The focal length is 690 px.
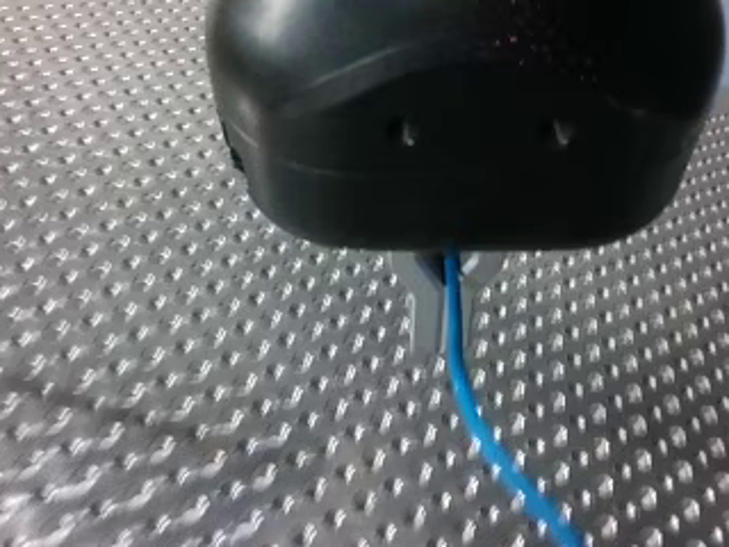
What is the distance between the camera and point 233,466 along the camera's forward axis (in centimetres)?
26.6

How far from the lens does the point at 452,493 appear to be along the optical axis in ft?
0.910

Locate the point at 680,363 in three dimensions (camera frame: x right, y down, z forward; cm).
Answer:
(16.9, 4.8, 36.7)

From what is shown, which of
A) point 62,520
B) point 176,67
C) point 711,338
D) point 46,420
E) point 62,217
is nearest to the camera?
point 62,520

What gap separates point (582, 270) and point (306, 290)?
169 mm

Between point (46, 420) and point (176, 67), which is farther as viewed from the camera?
point (176, 67)

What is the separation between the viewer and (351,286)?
35.2 cm

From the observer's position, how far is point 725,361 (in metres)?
0.374

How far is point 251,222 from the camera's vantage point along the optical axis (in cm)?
37.1

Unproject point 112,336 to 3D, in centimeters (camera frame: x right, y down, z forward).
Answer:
(-10.6, 2.7, 29.7)

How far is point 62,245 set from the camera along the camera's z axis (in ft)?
1.081

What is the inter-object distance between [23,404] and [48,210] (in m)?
0.114

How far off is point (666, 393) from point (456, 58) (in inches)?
12.47

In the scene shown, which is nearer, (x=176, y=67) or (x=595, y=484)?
(x=595, y=484)

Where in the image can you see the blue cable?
(488, 447)

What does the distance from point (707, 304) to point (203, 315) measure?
29.2 cm

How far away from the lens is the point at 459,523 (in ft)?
0.881

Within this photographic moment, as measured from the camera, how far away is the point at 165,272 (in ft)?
1.085
